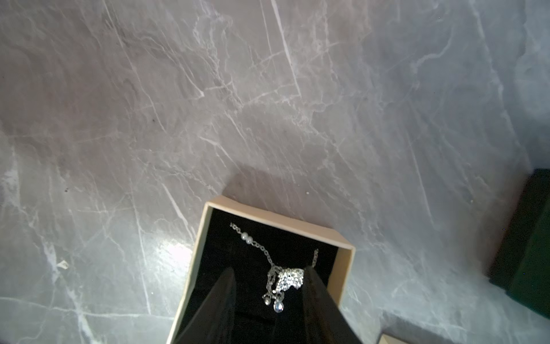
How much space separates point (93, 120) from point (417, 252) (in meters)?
0.248

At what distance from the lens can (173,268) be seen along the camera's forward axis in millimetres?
138

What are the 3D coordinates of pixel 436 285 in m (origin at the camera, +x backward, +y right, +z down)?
(-0.135, 0.118, 0.077)

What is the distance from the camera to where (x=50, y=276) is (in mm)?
139

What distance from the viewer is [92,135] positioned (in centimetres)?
13.9

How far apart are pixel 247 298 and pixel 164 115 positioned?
13.0cm

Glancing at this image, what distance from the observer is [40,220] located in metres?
0.139

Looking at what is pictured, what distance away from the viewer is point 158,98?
0.455 feet

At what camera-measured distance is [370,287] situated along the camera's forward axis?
0.446 ft

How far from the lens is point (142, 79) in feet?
0.455

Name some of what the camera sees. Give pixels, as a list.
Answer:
- box [283, 225]
- silver necklace [286, 278]

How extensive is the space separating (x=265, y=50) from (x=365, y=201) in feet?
0.402

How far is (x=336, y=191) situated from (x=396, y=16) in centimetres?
12.4

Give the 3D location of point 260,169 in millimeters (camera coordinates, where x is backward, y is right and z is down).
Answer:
(-137, -6, 1)

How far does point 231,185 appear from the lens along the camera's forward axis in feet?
0.452
